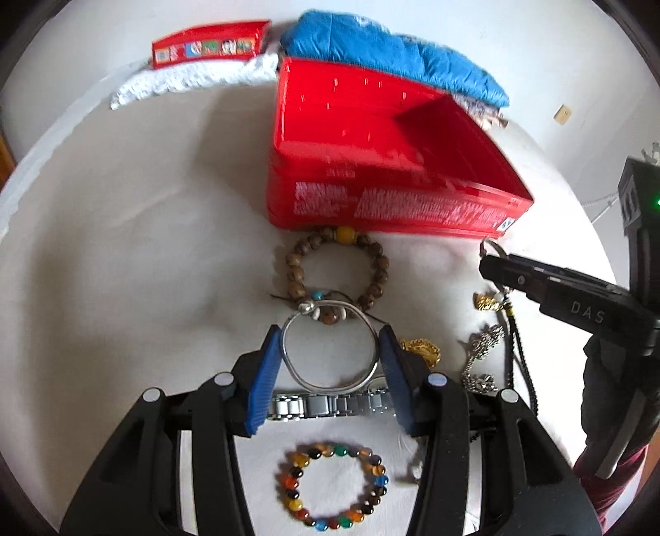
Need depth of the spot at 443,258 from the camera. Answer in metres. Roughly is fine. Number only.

0.21

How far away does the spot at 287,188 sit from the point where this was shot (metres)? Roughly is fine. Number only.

0.15

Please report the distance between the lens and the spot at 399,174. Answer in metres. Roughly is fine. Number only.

0.15

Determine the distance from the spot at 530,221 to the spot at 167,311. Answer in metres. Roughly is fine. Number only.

0.44

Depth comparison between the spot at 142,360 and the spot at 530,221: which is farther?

spot at 530,221

